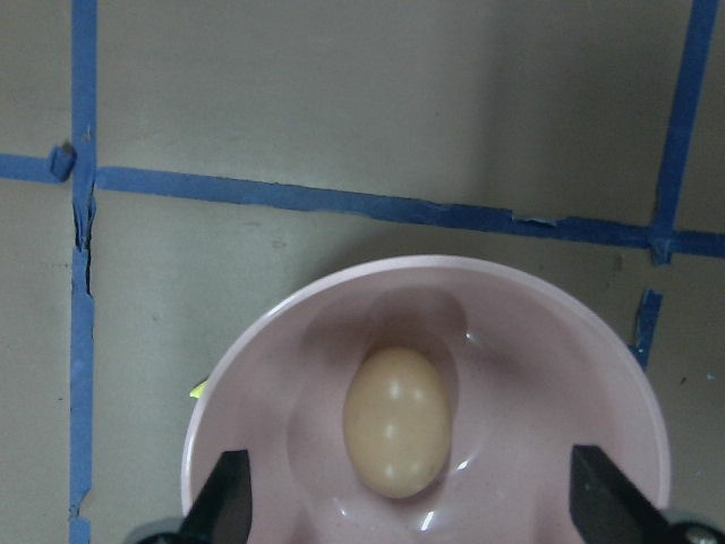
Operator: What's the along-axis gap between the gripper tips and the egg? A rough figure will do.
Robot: Roughly 34 mm
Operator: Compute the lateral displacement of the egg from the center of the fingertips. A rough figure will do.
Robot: Left: 1 mm
